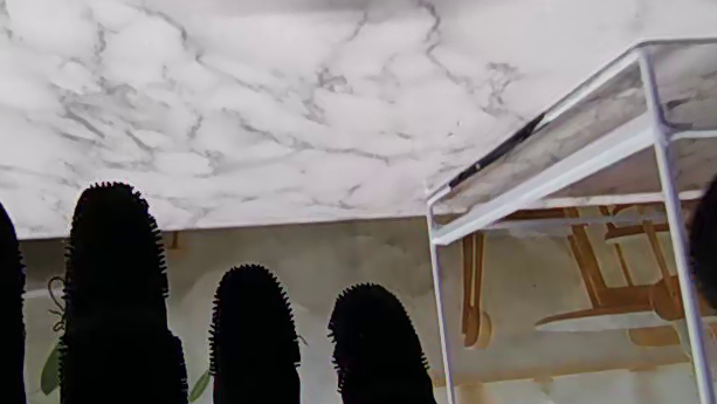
> Which is further off, point column 434, row 290 or point column 395, row 34?
point column 434, row 290
> From this vantage point, how far off is the shelf near column 655, row 142, in cm? Roughly is fine. Just the number.
23
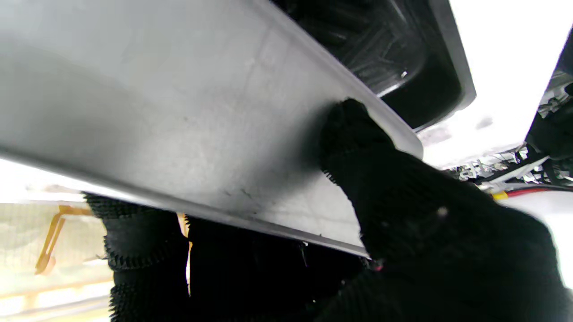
> Which is further off, point column 492, row 125 or point column 81, row 259?
point column 81, row 259
> From this vantage point, how far off is point column 54, row 307, in cm? Roughly is fine. Just the number.
54
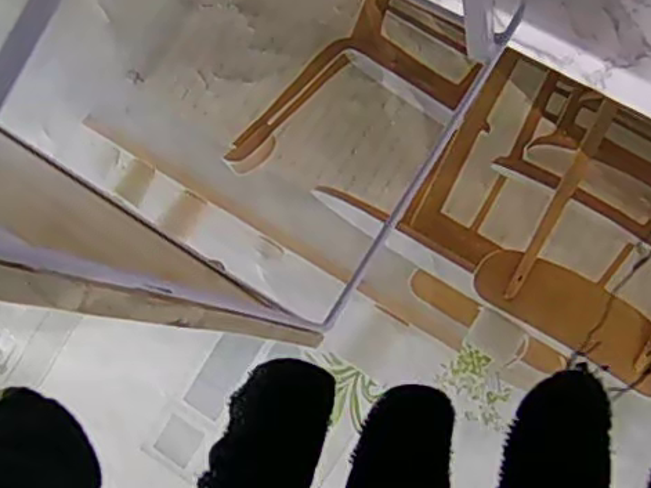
> Which is further off, point column 630, row 292 or point column 122, row 136?
point column 122, row 136
> From this vantage point, how far off is point column 185, row 208, in cm? Roughly is fine. Just the number.
69
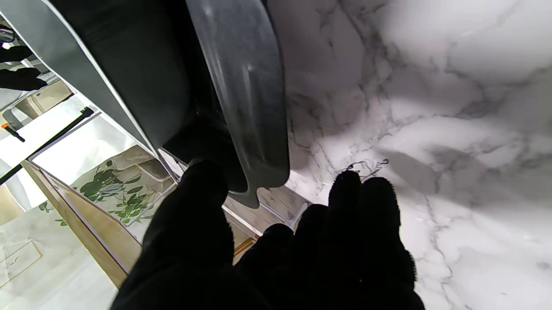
> Which is further off, point column 375, row 30 or point column 32, row 131?
point column 32, row 131
> From this vantage point, how far off is point column 468, row 58, in cm? Roughly is fine. Just the number.
9
